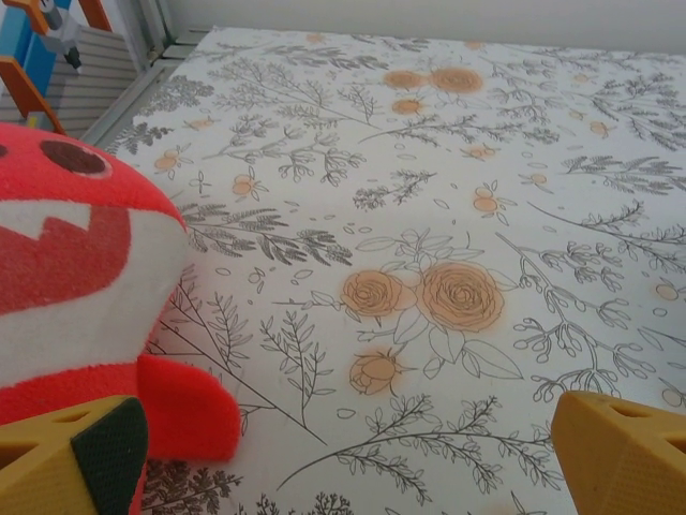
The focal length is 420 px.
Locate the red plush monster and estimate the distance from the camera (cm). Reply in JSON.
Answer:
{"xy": [75, 280], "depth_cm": 12.1}

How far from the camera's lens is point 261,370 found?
175mm

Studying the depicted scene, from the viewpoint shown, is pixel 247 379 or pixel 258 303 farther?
pixel 258 303

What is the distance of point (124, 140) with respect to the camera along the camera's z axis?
28.3 cm

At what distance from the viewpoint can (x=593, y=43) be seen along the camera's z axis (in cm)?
39.2

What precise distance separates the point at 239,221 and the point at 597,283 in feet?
0.60

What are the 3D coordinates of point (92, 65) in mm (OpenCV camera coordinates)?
(-219, -171, 372)

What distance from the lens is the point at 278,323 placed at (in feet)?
0.62

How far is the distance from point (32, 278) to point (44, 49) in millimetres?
307

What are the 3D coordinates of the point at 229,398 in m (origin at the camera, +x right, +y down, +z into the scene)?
(-0.039, 0.051, 0.152)

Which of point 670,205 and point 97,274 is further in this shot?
point 670,205

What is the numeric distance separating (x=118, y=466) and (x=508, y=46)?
403 millimetres

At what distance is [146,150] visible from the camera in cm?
27.4

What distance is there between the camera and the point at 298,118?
0.29 meters

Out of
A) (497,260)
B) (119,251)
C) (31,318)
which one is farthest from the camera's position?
(497,260)

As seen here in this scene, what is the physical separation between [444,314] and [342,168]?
11.4 cm

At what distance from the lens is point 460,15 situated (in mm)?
404

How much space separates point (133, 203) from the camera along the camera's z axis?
149 mm
